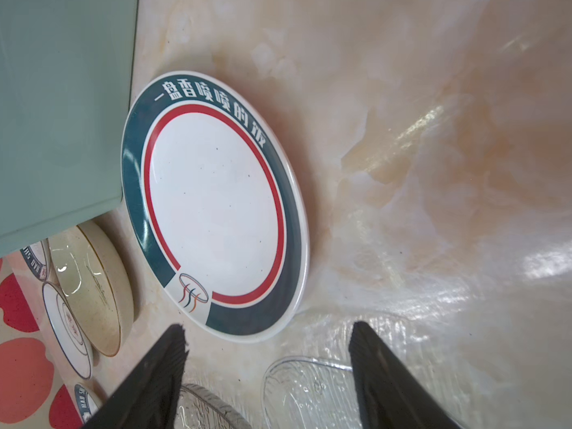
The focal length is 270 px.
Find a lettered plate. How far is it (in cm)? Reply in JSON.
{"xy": [212, 194], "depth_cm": 20.0}
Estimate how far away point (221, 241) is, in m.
0.209
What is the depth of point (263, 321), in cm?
18.2
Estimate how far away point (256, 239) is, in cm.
18.5
